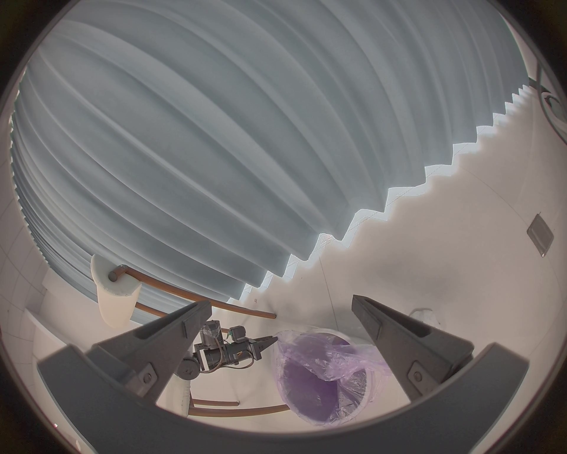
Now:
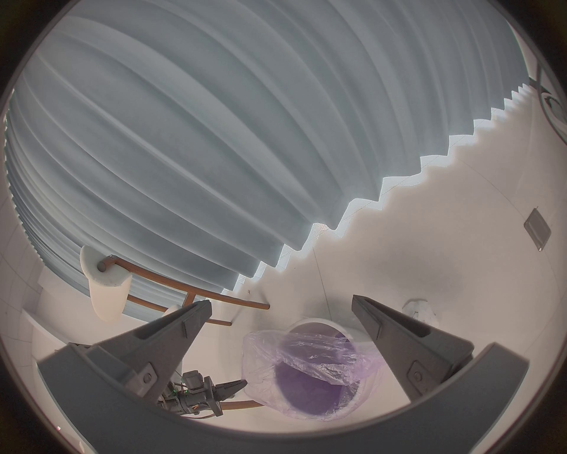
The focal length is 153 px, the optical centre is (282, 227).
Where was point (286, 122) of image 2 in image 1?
[293, 137]
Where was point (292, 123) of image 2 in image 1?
[299, 137]
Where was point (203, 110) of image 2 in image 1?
[212, 125]
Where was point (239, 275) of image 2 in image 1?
[246, 284]
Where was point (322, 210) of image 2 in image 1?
[328, 221]
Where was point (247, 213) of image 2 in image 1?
[255, 224]
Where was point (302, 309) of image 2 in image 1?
[308, 319]
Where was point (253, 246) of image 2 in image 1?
[260, 256]
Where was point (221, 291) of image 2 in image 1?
[228, 300]
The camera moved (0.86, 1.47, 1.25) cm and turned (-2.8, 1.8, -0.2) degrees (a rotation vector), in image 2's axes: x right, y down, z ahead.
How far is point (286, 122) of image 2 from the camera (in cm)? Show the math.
Same point in image 1: (293, 137)
Lens distortion: too large to triangulate
Depth by eye ≈ 39.1 cm
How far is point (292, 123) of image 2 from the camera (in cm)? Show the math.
Same point in image 1: (299, 137)
Lens distortion: too large to triangulate
Depth by eye ≈ 39.1 cm
